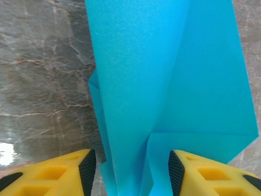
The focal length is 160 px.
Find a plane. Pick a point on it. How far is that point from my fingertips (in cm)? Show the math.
Where the fingertips would meet: pixel (132, 156), depth ~ 9.3 cm
Plane: pixel (171, 81), depth ~ 10.2 cm
Forward = object depth - fingertip depth = 10.2 - 9.3 = 0.9 cm
Right of the fingertips ~ 2.5 cm
Down from the fingertips ~ -4.5 cm
Distance = sqrt(forward**2 + right**2 + down**2) = sqrt(0.9**2 + 2.5**2 + (-4.5)**2) = 5.2 cm
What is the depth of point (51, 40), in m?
0.08
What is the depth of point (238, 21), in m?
0.13
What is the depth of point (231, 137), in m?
0.10
